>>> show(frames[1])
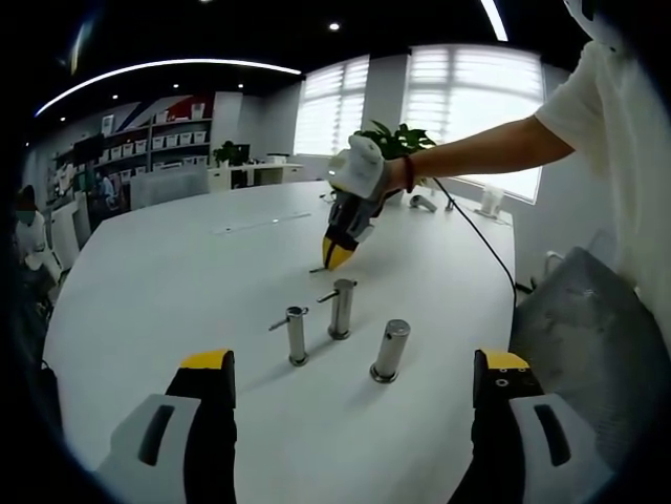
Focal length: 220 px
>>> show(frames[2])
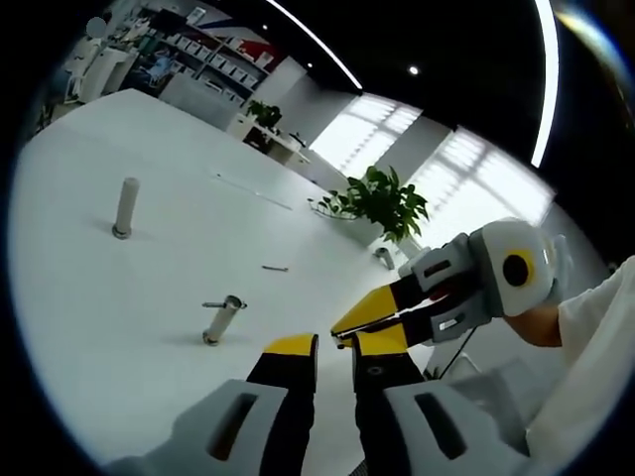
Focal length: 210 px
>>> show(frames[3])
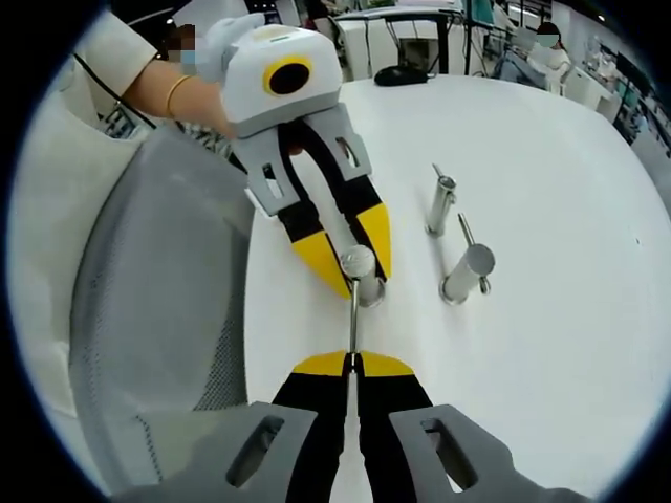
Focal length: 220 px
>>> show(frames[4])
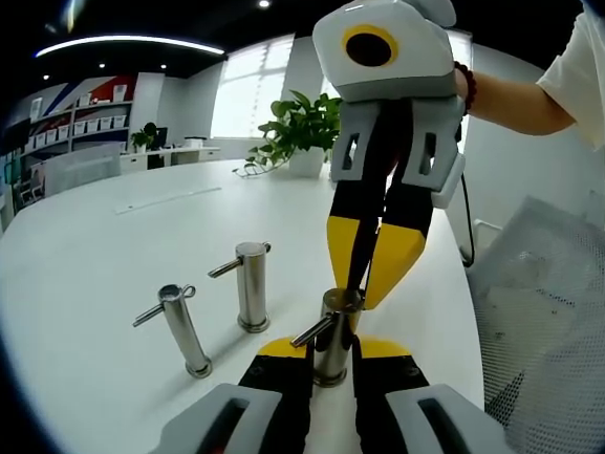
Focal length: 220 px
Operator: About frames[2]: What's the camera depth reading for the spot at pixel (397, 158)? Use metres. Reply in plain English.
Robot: About 2.81 m.
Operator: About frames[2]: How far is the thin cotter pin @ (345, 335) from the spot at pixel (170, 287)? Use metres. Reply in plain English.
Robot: 0.18 m or so.
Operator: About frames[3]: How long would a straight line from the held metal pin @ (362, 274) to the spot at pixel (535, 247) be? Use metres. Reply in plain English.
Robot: Looks like 0.18 m.
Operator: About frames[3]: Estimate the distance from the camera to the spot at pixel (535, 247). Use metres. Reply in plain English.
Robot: Close to 0.16 m.
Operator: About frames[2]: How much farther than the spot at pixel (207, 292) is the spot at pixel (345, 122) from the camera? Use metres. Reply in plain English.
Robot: The spot at pixel (345, 122) sits 3.53 m further back.
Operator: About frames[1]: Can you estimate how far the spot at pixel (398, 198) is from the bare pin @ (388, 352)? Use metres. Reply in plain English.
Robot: It's about 0.84 m.
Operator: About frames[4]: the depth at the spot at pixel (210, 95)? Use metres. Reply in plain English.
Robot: Approximately 3.61 m.
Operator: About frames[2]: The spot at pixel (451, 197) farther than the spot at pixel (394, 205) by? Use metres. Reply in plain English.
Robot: 1.40 m behind.
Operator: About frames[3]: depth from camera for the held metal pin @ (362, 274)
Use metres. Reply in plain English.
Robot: Close to 0.12 m.
